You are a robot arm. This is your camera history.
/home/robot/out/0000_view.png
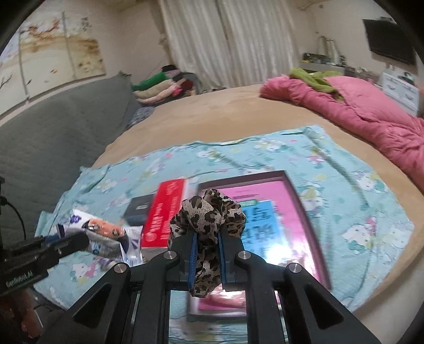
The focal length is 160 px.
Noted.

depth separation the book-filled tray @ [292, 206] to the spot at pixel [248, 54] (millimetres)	1759
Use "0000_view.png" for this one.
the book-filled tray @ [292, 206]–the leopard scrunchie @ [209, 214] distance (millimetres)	289
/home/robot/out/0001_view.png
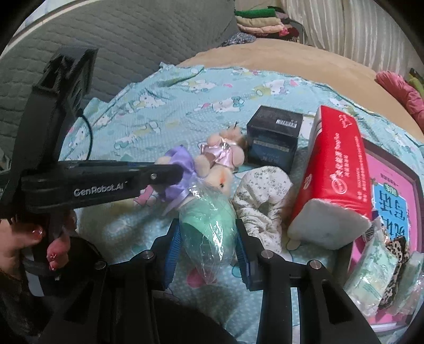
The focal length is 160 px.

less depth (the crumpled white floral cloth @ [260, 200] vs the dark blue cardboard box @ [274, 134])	crumpled white floral cloth
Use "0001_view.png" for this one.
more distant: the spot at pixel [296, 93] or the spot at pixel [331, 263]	spot at pixel [296, 93]
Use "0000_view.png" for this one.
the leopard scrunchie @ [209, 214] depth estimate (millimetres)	103
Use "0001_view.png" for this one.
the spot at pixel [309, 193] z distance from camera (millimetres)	122
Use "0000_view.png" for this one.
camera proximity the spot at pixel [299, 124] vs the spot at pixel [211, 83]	spot at pixel [299, 124]
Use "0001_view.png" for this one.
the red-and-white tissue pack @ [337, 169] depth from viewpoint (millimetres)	118
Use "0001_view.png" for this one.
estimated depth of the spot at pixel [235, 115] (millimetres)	333
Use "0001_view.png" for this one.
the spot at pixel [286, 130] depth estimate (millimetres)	193
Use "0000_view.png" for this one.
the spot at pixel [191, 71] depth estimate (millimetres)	2270
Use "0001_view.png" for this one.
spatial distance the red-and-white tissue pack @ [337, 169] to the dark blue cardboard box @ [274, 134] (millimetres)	101
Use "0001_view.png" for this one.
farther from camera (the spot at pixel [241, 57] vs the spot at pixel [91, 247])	spot at pixel [241, 57]
